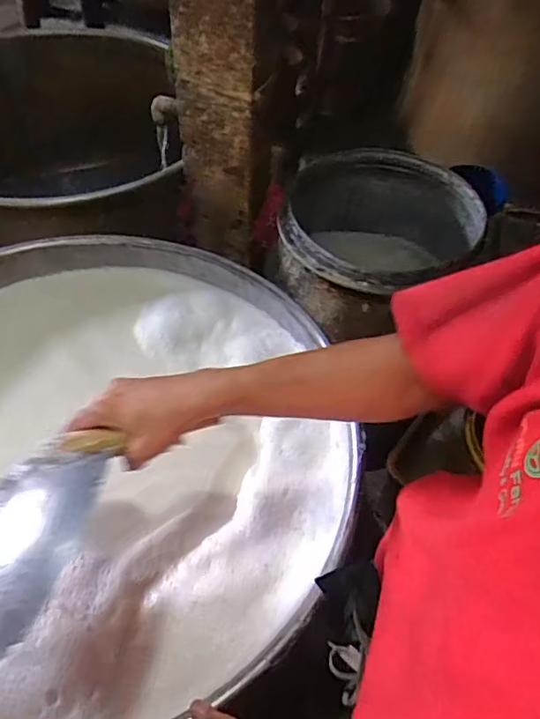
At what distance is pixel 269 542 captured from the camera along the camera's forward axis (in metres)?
0.71

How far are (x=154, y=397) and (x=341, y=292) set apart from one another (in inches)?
23.92

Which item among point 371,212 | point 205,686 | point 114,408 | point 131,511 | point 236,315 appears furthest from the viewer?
point 371,212

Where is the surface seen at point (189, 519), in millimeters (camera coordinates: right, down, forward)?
(-110, 219, 743)

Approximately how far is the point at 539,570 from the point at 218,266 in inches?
30.52

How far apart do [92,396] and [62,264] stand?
277 mm

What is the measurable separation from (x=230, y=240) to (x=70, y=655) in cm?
83.6

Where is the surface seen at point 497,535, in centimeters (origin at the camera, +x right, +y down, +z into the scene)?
(12.5, 9.7, 29.9)

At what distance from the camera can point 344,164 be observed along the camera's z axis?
1.24m

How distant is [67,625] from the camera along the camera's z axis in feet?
2.12

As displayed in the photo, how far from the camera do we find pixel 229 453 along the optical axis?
82.3 centimetres

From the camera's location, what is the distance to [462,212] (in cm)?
121.5

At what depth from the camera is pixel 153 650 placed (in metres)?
0.65

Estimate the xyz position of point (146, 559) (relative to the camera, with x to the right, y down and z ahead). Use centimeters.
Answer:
(-16.2, 26.2, 71.2)

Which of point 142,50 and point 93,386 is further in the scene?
point 142,50

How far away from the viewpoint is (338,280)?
3.344 ft

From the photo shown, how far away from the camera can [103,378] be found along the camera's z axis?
866mm

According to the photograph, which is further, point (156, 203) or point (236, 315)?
point (156, 203)

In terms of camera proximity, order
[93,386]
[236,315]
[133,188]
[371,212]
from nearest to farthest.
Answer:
[93,386] < [236,315] < [133,188] < [371,212]

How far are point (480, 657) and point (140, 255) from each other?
83.7 cm

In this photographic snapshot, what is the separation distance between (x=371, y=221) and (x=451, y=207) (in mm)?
196

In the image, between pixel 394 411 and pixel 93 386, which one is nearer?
pixel 394 411

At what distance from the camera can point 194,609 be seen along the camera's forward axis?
67.7 centimetres
